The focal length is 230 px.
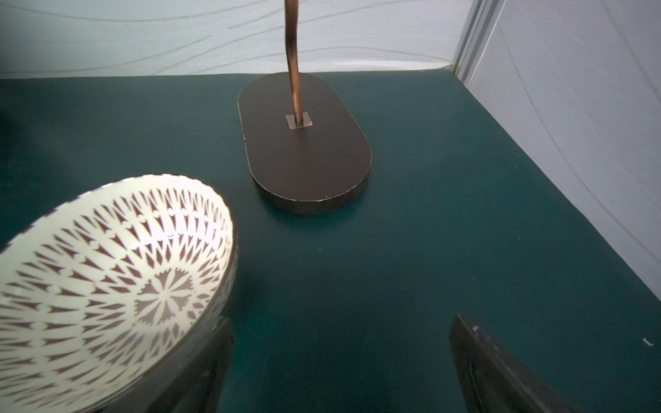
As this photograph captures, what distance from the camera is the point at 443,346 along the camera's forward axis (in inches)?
6.44

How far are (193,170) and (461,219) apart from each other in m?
0.280

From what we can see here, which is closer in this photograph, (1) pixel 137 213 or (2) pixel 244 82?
(1) pixel 137 213

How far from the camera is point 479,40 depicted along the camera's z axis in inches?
14.84

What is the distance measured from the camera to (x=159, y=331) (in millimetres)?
144

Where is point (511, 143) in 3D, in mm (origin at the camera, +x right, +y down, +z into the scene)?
(243, -75, 320)

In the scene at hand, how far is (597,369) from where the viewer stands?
0.162 meters

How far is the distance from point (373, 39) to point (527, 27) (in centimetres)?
20.8

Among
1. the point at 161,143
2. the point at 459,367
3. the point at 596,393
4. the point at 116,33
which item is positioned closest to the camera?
the point at 459,367

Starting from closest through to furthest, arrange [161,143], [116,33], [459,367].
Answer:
[459,367] < [161,143] < [116,33]

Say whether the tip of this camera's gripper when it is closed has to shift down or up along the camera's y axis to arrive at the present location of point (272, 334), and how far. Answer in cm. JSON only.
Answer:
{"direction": "down", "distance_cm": 3.5}

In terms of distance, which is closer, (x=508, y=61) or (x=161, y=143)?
(x=161, y=143)

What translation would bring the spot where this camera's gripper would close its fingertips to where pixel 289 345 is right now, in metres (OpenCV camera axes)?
(-0.032, 0.040, 0.061)

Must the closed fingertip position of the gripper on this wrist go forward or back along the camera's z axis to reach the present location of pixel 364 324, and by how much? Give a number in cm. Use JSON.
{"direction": "forward", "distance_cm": 7.3}

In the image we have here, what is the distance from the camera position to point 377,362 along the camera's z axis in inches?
6.07

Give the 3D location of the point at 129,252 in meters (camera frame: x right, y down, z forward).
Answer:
(-0.142, 0.032, 0.159)

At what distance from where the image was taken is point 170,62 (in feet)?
1.160

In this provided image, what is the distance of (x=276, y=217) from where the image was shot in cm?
21.7

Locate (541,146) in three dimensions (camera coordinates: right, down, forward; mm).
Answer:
(256, -65, 289)

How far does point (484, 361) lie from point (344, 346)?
0.357 feet

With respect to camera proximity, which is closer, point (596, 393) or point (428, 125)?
point (596, 393)

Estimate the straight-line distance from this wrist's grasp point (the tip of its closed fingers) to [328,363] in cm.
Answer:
7.5

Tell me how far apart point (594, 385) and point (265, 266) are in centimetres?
24.3

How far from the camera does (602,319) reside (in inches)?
7.20

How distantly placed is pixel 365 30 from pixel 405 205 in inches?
11.53

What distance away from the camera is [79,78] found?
34.0 cm

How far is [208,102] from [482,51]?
430 millimetres
